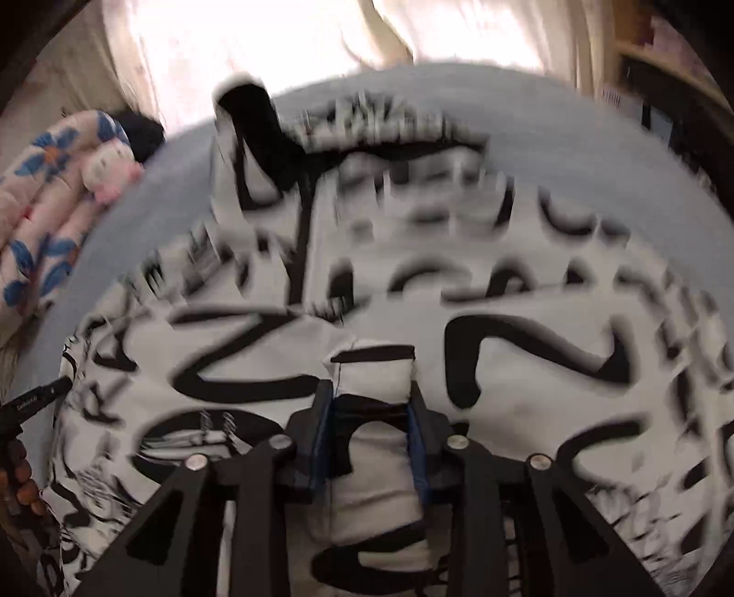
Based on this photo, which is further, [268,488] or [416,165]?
[416,165]

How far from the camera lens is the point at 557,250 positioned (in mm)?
160

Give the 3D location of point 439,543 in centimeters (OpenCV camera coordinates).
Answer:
(2.6, 8.3, 7.5)

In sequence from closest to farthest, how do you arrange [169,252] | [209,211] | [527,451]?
[527,451] → [169,252] → [209,211]

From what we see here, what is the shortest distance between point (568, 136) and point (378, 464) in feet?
1.415

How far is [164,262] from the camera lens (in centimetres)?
21.5

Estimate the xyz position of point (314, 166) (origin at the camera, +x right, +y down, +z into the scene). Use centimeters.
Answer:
(-4.7, -13.4, 22.3)

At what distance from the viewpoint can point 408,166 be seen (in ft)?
0.660

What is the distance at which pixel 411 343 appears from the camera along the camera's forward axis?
137mm

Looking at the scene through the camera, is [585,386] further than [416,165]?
No

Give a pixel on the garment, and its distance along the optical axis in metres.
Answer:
(505, 321), 0.134 metres

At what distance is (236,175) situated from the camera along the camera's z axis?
20.4 centimetres

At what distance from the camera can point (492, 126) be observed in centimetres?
27.1

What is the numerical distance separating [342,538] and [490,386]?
0.090 m

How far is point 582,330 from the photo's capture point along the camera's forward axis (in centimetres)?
12.5

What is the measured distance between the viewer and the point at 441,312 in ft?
0.476

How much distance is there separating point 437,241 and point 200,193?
32.9 cm

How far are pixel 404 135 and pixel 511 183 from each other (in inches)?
4.16
